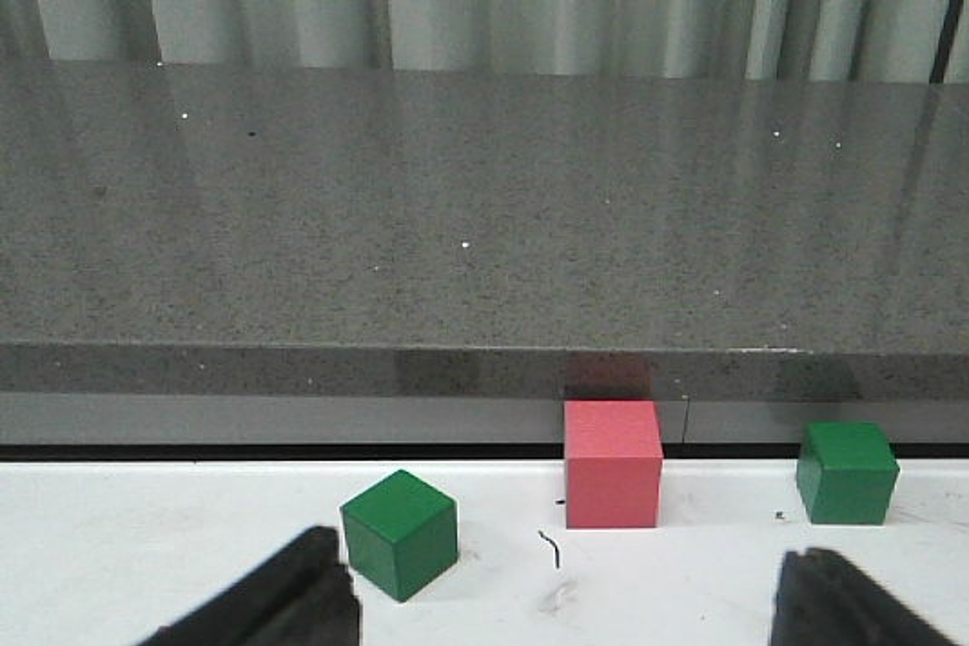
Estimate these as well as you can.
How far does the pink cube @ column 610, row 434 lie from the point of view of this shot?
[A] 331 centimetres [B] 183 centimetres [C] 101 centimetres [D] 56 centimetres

[D] 56 centimetres

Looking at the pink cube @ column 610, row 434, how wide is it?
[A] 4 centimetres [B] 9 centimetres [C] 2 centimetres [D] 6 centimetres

[D] 6 centimetres

